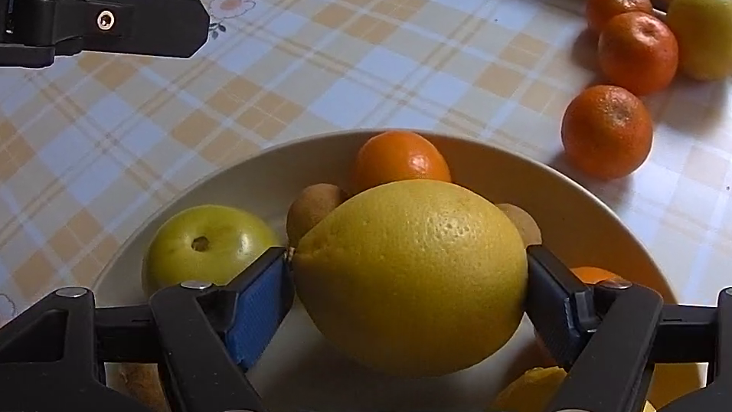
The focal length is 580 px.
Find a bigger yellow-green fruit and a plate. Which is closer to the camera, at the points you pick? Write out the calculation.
Bigger yellow-green fruit: pixel (410, 276), depth ≈ 11.7 cm
Plate: pixel (299, 373), depth ≈ 17.3 cm
Depths: 11.7 < 17.3
Answer: bigger yellow-green fruit
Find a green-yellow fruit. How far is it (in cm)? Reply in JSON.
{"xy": [711, 24], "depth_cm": 23.8}
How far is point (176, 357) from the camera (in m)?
0.069
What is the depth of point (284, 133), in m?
0.254
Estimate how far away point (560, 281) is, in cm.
10.9
